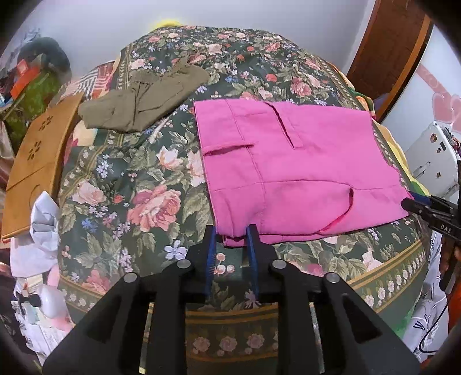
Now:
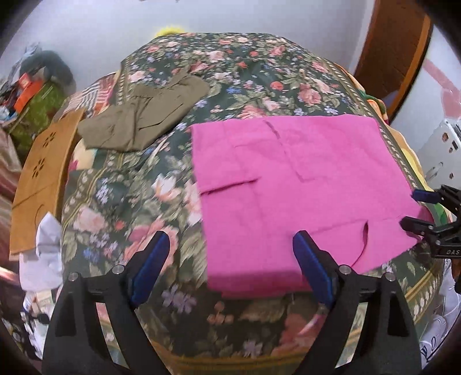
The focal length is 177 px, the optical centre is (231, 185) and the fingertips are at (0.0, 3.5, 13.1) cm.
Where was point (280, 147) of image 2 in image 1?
[276, 120]
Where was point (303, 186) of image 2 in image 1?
[295, 152]
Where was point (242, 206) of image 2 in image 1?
[241, 165]
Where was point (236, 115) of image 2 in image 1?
[235, 99]
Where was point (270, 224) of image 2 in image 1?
[266, 179]
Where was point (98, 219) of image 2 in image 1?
[98, 192]
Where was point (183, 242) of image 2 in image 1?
[186, 201]
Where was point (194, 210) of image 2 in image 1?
[196, 175]
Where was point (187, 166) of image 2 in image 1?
[189, 140]
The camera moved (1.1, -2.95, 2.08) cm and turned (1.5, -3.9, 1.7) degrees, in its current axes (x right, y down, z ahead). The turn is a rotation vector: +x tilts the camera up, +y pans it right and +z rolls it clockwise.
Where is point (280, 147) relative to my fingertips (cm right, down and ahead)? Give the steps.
Same point in image 1: (276, 120)
Lens distortion: too large to triangulate
Depth by eye ≈ 19.1 cm
Right of the camera ≈ 5.6 cm
Down from the camera ≈ -4.3 cm
From the fingertips = (right, down, depth) - fingertips = (5.6, -4.3, 19.1) - (0.0, 3.5, 13.1) = (5.6, -7.8, 6.0) cm
Is that point where the fingertips would close? no
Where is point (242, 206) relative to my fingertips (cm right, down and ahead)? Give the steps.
Same point in image 1: (241, 165)
Lens distortion: small
Corrected for the turn = (241, 165) rotated by (-1.5, 3.9, -1.7) degrees = (253, 169)
Disparity in y = 169 - 206 = -37 px
Pixels from centre = 169 - 185 = -16 px
Depth = (focal length · move down - pixels from centre · move ahead) / disparity = (177 · (-2.95) - (-16) · 2.08) / (-37) = (-522.15 - (-33.28)) / (-37) = -488.87 / (-37) = 13.2 cm
Right of the camera = (x - centre x) · depth / focal length = (242 - 231) · 13.2 / 177 = 0.8 cm
Down from the camera = (y - centre y) · depth / focal length = (206 - 185) · 13.2 / 177 = 1.6 cm
From the fingertips = (right, down, depth) - fingertips = (0.8, 1.6, 13.2) - (0.0, 3.5, 13.1) = (0.8, -1.9, 0.1) cm
Is that point where the fingertips would close? maybe
